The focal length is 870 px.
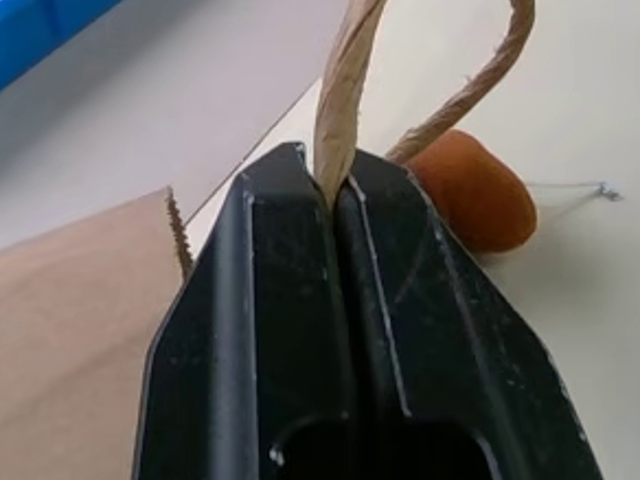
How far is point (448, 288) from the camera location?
0.230ft

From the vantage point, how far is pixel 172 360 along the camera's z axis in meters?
0.07

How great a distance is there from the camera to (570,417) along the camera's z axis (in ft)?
0.21

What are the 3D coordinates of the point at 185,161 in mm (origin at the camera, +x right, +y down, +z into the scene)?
(-70, -41, 446)

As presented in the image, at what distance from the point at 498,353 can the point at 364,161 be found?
0.03m

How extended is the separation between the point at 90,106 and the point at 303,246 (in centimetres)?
45.0

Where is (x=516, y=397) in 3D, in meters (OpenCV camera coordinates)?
(0.014, 0.011, 0.065)

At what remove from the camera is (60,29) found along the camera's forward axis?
0.54 metres

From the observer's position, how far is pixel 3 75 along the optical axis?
50.3cm

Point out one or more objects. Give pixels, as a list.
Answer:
- looped handle (410, 27)

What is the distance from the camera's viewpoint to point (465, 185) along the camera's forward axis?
1.149 ft

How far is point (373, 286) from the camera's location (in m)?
0.07

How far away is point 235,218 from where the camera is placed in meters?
0.07
